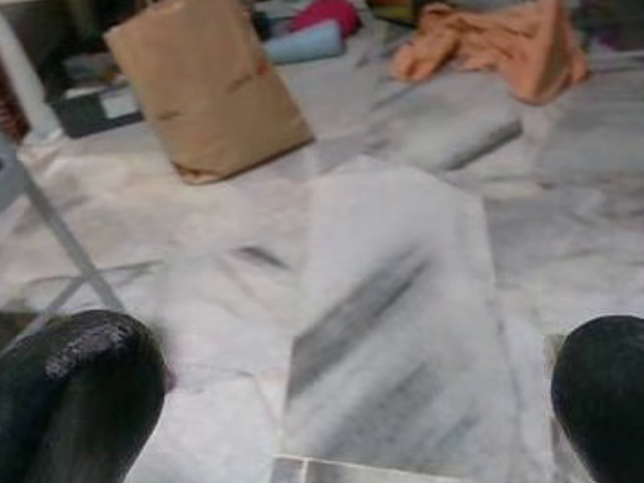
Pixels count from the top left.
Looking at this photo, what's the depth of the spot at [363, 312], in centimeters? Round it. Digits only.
117

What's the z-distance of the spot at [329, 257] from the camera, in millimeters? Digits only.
1285

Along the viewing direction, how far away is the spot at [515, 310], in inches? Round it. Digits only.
44

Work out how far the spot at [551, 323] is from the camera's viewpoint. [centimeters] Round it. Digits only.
109

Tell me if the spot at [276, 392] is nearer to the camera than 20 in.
no

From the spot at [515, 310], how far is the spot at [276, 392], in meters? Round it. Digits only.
0.38

